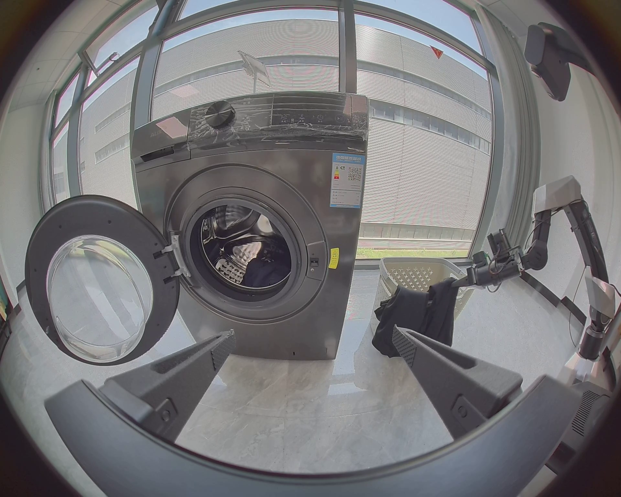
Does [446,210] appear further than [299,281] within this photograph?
Yes

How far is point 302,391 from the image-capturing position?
19.13 inches

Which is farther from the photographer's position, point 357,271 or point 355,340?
point 357,271

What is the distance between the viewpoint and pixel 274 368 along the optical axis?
22.35 inches

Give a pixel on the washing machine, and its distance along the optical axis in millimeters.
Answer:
(259, 161), 305 millimeters

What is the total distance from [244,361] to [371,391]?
1.656 feet

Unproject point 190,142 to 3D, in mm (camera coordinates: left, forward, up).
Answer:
(252, 272, 224)

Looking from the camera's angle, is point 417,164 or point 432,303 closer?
point 432,303

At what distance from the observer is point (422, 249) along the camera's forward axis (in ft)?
4.310

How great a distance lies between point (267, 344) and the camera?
542 mm

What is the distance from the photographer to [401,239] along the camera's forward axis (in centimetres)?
126.5

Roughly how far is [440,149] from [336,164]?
1283mm

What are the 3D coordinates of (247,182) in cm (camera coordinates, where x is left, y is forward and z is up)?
(13.2, 32.9, 13.8)

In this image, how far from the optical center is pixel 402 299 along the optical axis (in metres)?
0.462

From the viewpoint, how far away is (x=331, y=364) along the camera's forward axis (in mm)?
587

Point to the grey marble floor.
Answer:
[291, 408]

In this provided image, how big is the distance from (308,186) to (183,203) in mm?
306

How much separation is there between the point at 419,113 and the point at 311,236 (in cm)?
129.7

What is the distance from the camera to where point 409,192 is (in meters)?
1.107
